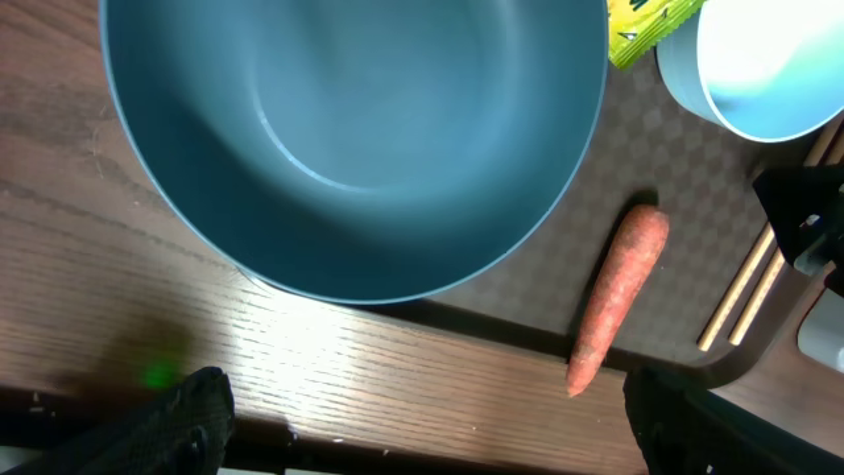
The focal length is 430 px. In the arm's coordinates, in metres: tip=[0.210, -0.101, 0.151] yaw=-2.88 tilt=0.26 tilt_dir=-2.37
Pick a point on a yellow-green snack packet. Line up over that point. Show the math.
Yellow-green snack packet: pixel (642, 20)
Spot straight below the gripper: (362, 213)
Offset right in the image ≈ 0.135 m
Offset up in the image ≈ 0.096 m
Image right, in the arm's axes = (cos(yaw), sin(yaw)) = (cos(-2.88), sin(-2.88)) = (-0.966, -0.259)
Image up, in the arm's axes = (-sin(yaw), cos(yaw)) = (0.259, -0.966)
Move = offset right × image right + offset up × image up = 0.135 × (-0.966, -0.259) + 0.096 × (0.259, -0.966) = (-0.106, -0.128) m
Goal = tip + move = (0.210, -0.101) + (-0.106, -0.128) = (0.104, -0.229) m
Distance to move = √((-0.106)² + (-0.128)²) = 0.166 m
Lined up already (within 0.02 m)? 0.166 ≥ 0.02, so no
